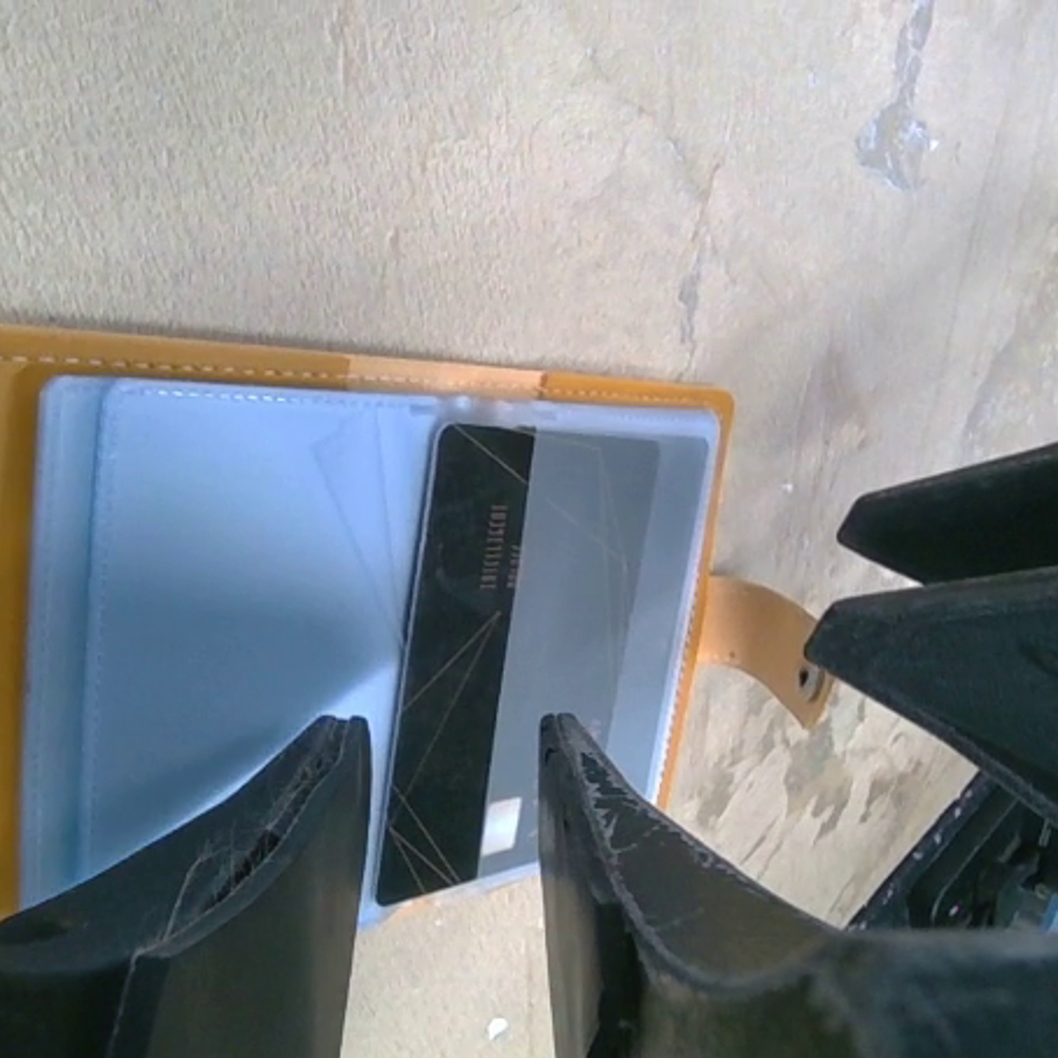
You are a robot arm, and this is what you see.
Input: I want to know how far the dark card is from the camera. Report lengths in meters.
Output: approx. 0.168 meters
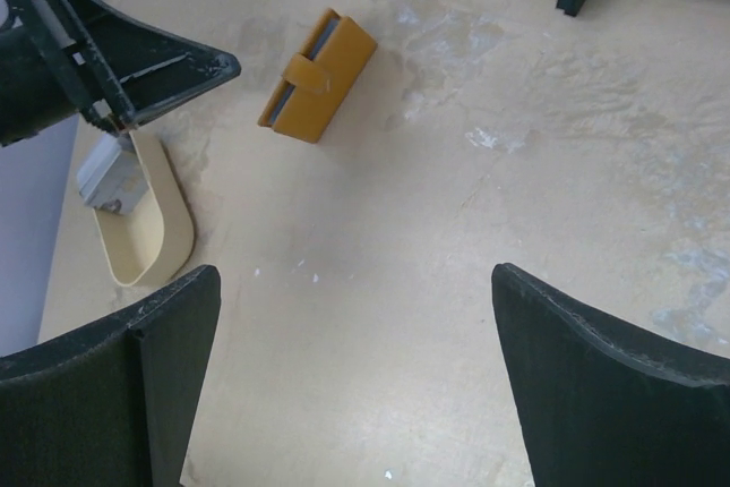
Input: I want to know how far the orange wallet is from the camera. Report lengths in meters.
Output: approx. 0.391 meters
